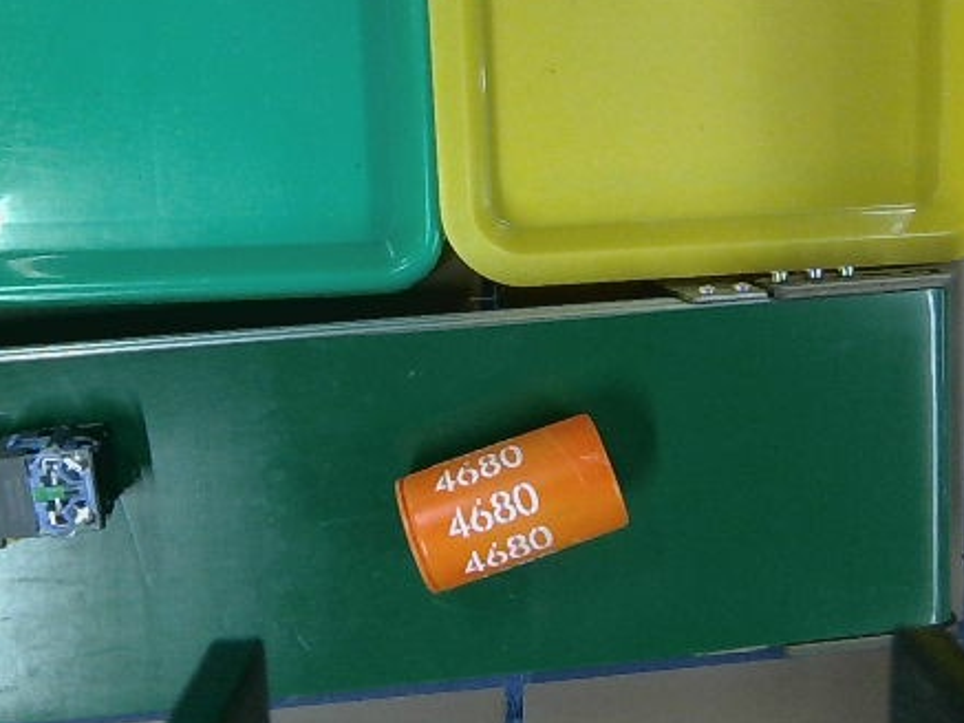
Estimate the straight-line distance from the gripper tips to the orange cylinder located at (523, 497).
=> Roughly 23.2 centimetres.
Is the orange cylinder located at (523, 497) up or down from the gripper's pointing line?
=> It's down in the gripper's frame.
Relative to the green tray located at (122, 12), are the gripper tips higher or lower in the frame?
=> In the frame, the gripper tips appear lower than the green tray located at (122, 12).
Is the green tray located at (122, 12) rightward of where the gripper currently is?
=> nope
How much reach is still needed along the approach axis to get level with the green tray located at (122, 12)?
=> About 29.7 centimetres, forward only.
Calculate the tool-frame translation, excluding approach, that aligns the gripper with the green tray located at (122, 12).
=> It's 17.3 centimetres to the left and 14.4 centimetres up.
